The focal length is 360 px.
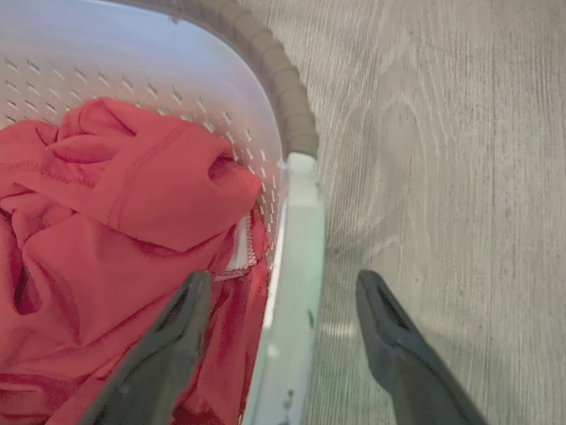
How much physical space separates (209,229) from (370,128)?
0.164m

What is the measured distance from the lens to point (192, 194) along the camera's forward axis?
173mm

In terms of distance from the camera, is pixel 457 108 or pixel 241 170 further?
pixel 457 108

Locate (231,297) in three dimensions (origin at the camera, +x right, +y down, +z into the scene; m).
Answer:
(-0.029, 0.048, 0.202)

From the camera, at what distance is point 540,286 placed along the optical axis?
0.816ft

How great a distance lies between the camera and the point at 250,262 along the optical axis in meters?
0.199

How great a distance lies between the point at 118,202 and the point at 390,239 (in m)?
0.181

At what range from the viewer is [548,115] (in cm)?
28.3

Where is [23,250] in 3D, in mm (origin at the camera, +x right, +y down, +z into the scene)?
(-138, 20, 188)

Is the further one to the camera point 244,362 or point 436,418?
point 244,362

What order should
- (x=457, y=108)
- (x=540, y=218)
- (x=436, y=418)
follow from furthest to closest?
(x=457, y=108) > (x=540, y=218) > (x=436, y=418)

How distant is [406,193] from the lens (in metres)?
0.270

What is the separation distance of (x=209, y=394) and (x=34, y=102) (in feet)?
0.600

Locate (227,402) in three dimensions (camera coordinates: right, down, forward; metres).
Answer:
(-0.029, 0.097, 0.182)

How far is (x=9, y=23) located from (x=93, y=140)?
5.9 cm

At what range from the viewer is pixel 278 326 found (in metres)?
0.082

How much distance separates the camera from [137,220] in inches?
6.77

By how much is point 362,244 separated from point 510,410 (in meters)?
0.143

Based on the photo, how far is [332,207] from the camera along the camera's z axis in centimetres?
26.9

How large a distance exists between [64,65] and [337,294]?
20.7 centimetres

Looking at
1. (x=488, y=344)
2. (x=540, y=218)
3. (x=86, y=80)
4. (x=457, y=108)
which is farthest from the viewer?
(x=457, y=108)

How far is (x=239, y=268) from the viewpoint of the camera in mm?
200

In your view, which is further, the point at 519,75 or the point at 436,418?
the point at 519,75
